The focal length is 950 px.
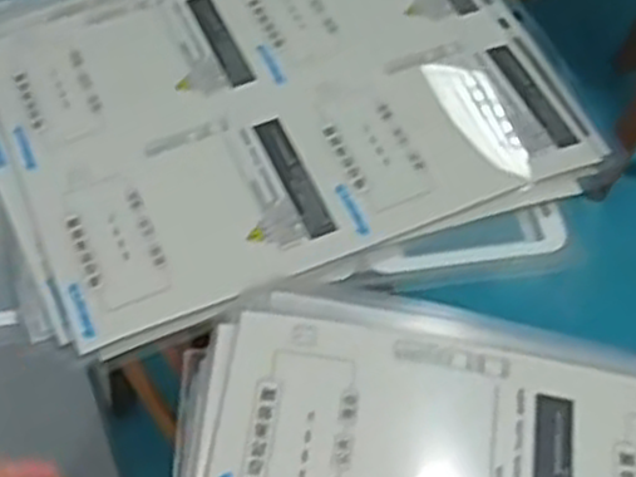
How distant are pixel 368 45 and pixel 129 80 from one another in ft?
0.586

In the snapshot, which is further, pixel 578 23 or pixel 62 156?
pixel 578 23

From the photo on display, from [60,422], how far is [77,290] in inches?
25.69

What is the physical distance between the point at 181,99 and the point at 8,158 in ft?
0.420

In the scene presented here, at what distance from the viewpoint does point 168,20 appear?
0.714 meters

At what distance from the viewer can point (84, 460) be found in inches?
47.05

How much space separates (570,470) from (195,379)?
19.8 cm

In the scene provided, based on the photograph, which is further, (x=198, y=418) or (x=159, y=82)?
(x=159, y=82)

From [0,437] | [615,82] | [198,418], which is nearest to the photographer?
[198,418]

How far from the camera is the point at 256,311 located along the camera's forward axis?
0.526m

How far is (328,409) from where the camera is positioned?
497mm

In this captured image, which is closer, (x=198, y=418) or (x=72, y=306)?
(x=198, y=418)

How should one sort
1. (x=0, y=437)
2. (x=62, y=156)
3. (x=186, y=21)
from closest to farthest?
(x=62, y=156) < (x=186, y=21) < (x=0, y=437)

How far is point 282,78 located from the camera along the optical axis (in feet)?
2.250

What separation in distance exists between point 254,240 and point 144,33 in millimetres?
202

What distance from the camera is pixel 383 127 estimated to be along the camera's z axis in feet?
2.181

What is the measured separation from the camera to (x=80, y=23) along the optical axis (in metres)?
0.715

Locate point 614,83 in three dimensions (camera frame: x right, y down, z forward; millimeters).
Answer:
(504, -265, 1652)

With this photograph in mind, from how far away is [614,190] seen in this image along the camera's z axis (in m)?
1.400

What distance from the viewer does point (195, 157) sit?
2.122 ft

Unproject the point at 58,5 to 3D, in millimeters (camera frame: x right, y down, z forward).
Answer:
(-203, -182, 729)

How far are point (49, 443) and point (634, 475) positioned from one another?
860 mm

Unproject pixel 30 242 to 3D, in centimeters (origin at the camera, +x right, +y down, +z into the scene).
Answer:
(-18.9, 0.3, 61.8)
